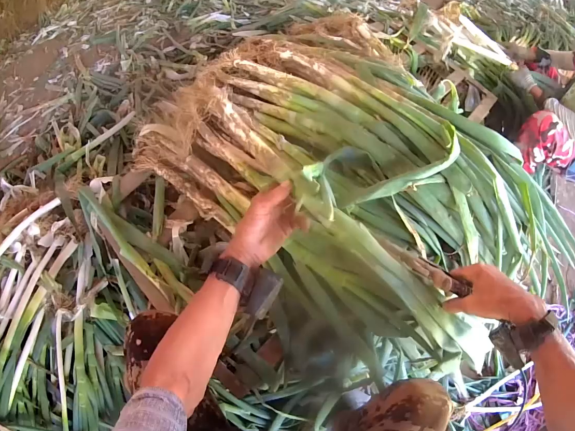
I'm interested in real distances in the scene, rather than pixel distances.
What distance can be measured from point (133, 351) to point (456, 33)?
131.3 cm

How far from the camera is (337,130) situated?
606 mm

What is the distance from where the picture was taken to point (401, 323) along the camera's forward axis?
49.5 centimetres

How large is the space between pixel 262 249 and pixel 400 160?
0.31m

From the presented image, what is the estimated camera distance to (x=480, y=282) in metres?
0.36

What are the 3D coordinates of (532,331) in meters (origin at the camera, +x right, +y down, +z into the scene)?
(0.292, 0.142, 0.282)

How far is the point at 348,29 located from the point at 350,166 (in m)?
0.56

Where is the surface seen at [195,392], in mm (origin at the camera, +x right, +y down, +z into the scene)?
(-120, 214, 337)

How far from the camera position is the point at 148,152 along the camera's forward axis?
71.0cm

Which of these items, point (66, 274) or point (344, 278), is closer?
point (344, 278)

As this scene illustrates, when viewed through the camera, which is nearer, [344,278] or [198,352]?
[198,352]

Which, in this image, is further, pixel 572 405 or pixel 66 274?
pixel 66 274

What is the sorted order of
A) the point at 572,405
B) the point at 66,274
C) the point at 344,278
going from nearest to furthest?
1. the point at 572,405
2. the point at 344,278
3. the point at 66,274

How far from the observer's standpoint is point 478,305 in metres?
0.34

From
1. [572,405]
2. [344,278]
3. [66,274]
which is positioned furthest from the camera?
[66,274]

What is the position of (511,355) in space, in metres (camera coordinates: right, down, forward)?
(0.293, 0.190, 0.317)

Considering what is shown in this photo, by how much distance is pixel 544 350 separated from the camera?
0.870 feet

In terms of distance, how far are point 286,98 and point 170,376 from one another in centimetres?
59.2

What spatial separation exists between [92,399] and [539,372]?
0.95m

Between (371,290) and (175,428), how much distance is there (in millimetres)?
378

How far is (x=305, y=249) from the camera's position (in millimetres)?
543

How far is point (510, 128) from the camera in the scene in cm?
109.7

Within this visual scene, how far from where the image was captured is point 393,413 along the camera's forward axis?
1.180 ft
